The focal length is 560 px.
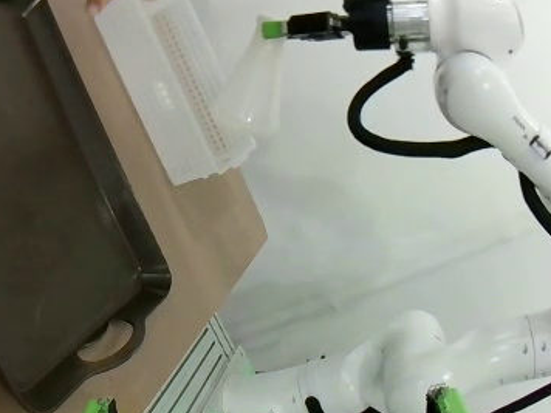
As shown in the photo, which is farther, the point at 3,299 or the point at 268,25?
the point at 268,25

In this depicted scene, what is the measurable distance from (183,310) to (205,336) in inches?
14.80

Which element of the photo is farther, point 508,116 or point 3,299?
point 508,116

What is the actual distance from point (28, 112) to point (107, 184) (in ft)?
0.408

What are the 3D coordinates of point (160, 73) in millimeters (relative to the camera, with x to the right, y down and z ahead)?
(-151, -177, 719)

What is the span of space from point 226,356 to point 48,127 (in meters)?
0.671

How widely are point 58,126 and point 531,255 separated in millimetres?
1653

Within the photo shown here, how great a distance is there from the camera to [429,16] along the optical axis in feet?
2.227

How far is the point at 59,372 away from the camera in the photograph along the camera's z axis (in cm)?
43.5

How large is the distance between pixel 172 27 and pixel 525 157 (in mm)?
583

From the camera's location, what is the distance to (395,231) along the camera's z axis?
1.827m

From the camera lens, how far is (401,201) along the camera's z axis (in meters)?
1.789

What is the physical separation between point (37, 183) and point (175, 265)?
243 millimetres

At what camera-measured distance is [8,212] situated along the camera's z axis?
0.455 metres

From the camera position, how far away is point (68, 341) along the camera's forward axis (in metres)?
0.466

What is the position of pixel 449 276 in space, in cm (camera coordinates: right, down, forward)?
(59.3, 23.1, 184.2)

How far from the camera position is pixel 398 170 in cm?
175.8

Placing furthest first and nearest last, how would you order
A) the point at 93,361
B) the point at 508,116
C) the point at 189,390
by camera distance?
the point at 189,390 > the point at 508,116 > the point at 93,361

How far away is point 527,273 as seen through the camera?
1.793 meters

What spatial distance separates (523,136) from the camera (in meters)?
0.640

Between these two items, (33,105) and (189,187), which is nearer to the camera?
(33,105)

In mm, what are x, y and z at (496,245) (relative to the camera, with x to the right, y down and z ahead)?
(740, 123, 1788)

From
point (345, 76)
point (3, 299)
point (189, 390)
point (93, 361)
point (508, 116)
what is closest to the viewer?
point (3, 299)
